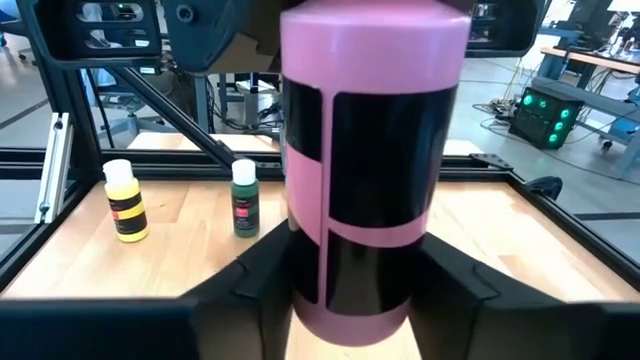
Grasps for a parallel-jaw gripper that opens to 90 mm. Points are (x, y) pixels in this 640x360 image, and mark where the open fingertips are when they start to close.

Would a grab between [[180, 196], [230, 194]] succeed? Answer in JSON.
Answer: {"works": false, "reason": "misses"}

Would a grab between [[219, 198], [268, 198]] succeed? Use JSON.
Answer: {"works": false, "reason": "misses"}

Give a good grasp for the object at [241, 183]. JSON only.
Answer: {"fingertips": [[224, 176], [267, 198]]}

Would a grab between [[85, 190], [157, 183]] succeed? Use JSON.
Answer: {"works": true}

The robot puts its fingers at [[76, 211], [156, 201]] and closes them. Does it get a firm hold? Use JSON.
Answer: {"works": false, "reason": "misses"}

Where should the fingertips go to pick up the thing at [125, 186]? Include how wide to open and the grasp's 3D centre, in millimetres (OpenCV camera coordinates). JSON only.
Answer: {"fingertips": [[93, 182], [149, 194]], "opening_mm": 72, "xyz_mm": [-225, 12, 368]}

